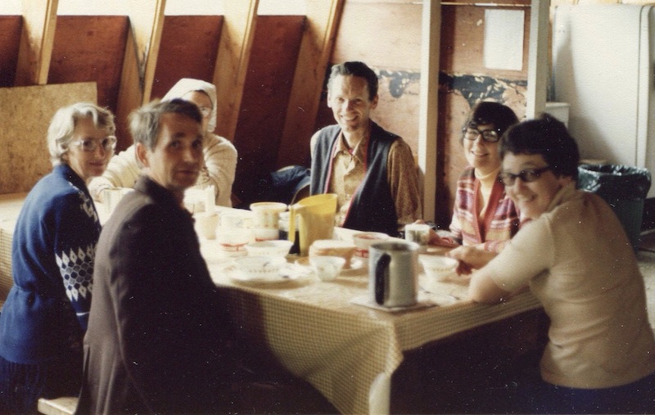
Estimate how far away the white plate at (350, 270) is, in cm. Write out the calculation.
Endpoints: (291, 261), (366, 262)
Physical span ≈ 24.3 cm
Span in pixels = √((366 − 291)² + (262 − 261)²) = 75 px
Focal length ≈ 850 px
Distance = focal length × physical span ÷ span in pixels = 850 × 24.3 ÷ 75 = 275.4 cm
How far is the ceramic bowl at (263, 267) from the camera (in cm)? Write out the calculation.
Endpoints: (234, 265), (284, 265)
Physical span ≈ 15.2 cm
Span in pixels = 284 − 234 = 50 px
Distance = focal length × physical span ÷ span in pixels = 850 × 15.2 ÷ 50 = 258.4 cm
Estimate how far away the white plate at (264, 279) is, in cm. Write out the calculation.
Endpoints: (228, 278), (313, 274)
Physical span ≈ 25.6 cm
Span in pixels = √((313 − 228)² + (278 − 274)²) = 85 px
Distance = focal length × physical span ÷ span in pixels = 850 × 25.6 ÷ 85 = 256.0 cm
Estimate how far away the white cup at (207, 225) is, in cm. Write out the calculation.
Endpoints: (206, 212), (206, 239)
Physical span ≈ 10.3 cm
Span in pixels = 239 − 212 = 27 px
Distance = focal length × physical span ÷ span in pixels = 850 × 10.3 ÷ 27 = 324.3 cm
